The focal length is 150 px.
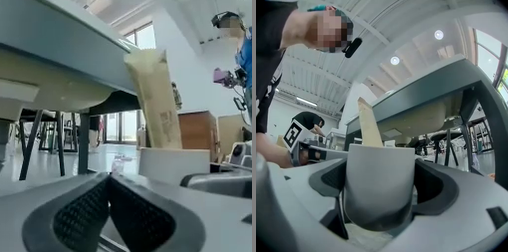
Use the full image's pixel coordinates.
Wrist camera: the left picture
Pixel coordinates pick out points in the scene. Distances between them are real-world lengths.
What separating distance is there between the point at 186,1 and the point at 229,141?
9.570ft

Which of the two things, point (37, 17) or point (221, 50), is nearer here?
point (37, 17)

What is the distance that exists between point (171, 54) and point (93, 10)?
3.496 m

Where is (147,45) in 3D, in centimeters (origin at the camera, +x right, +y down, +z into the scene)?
(81.0, -275.3, 469.7)

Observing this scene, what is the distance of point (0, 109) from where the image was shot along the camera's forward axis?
0.229 m

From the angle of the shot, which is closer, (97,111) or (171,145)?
(171,145)

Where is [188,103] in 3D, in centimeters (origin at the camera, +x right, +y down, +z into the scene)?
(158.8, -54.1, 365.7)

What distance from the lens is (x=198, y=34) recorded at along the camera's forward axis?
9.757ft

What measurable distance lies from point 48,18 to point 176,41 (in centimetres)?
453.9

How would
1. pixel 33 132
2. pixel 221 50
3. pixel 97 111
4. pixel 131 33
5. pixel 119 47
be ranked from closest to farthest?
pixel 119 47, pixel 97 111, pixel 33 132, pixel 221 50, pixel 131 33

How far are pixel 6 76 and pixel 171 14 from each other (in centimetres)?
281.9

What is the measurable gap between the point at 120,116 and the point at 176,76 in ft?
7.650

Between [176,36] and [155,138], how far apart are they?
15.232 feet

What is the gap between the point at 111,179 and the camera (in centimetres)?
10.5

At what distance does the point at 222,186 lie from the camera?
0.404 ft

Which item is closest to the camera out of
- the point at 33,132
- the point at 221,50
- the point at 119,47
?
the point at 119,47

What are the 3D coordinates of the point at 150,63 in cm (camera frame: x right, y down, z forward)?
(2.5, -6.1, 13.9)

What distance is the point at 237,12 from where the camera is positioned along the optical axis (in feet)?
6.951

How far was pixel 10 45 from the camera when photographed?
0.115m

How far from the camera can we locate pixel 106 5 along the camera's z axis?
14.391 ft

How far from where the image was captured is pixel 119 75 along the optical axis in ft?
0.831

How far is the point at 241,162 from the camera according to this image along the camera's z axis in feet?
0.583
